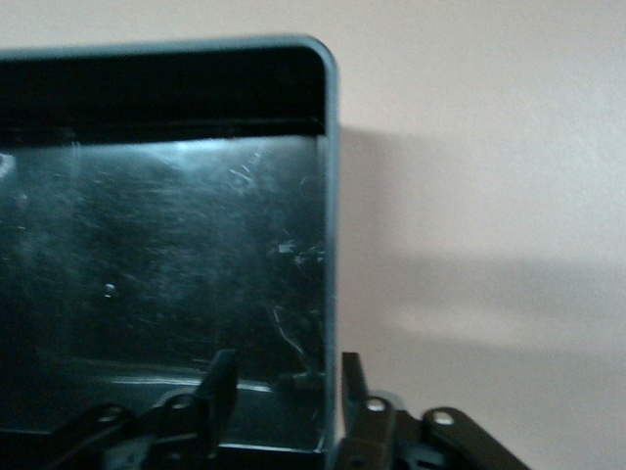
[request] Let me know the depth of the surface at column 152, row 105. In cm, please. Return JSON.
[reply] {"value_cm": 20.0}
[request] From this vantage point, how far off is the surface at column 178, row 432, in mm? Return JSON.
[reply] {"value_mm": 103}
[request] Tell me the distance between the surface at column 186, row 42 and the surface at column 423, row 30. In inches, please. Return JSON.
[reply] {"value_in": 5.8}
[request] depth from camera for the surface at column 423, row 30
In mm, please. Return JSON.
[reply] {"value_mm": 217}
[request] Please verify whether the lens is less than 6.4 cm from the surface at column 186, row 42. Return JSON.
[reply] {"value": false}
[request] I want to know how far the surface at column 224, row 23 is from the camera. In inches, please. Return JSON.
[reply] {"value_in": 9.0}
